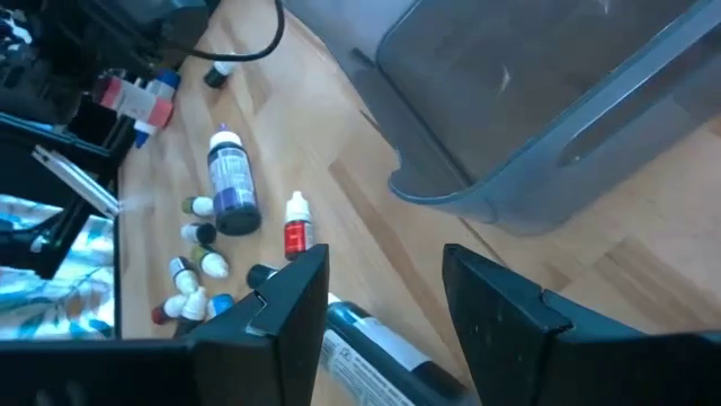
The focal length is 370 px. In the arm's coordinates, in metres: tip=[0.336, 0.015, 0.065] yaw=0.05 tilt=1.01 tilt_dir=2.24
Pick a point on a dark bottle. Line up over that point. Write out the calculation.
Dark bottle: pixel (361, 350)
Where the gripper would land: (500, 293)
Error right in the picture ≈ -0.050 m
Error up in the picture ≈ -0.024 m
Picture right, in the arm's axes = (cos(yaw), sin(yaw)) = (cos(0.05), sin(0.05)) = (0.999, 0.050)
Picture up, in the arm's axes = (-sin(yaw), cos(yaw)) = (-0.050, 0.999)
Move = error right × picture right + error up × picture up = -0.050 × (0.999, 0.050) + (-0.024) × (-0.050, 0.999) = (-0.049, -0.026) m
Target = tip + move = (0.336, 0.015) + (-0.049, -0.026) = (0.287, -0.011) m
Distance to move = √((-0.049)² + (-0.026)²) = 0.055 m
Lined up to begin with (within 0.02 m)? 0.055 ≥ 0.02, so no
